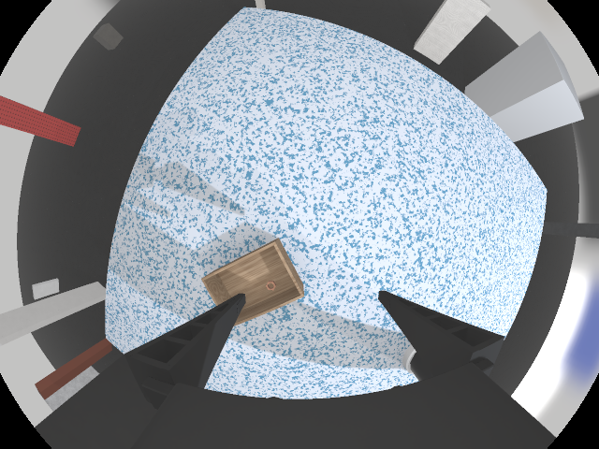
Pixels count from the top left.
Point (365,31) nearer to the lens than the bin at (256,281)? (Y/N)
N

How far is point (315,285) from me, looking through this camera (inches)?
11.8 in

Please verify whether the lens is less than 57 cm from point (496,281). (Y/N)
Y

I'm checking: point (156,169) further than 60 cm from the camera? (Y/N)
N

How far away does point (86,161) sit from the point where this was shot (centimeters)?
109.2 cm

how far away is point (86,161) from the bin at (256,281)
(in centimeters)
210.6 cm

